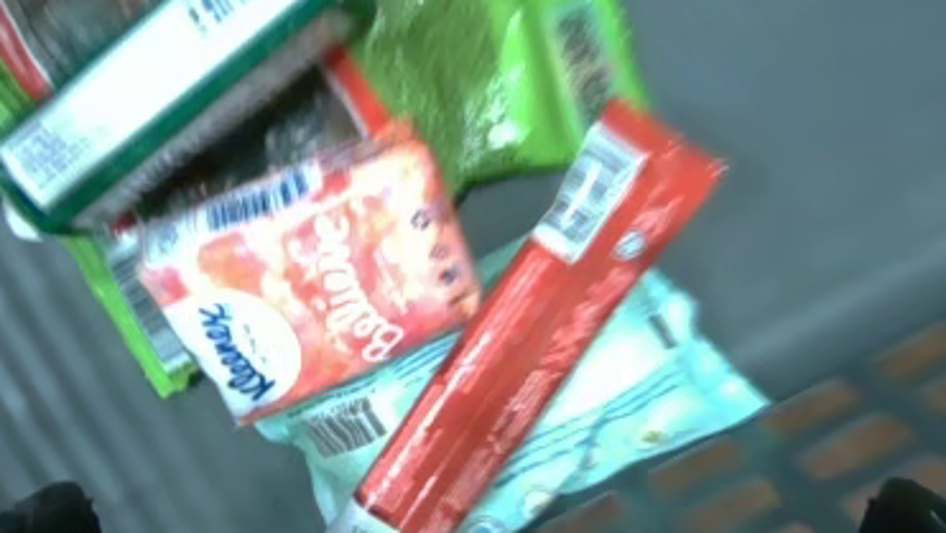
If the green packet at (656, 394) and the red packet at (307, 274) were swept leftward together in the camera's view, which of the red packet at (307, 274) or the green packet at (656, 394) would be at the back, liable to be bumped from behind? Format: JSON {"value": "the green packet"}
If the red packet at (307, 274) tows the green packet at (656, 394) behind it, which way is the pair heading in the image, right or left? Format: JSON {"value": "left"}
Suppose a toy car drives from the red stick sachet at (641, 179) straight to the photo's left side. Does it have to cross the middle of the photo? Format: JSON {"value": "yes"}
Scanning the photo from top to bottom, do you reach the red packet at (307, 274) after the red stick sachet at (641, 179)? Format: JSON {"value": "yes"}
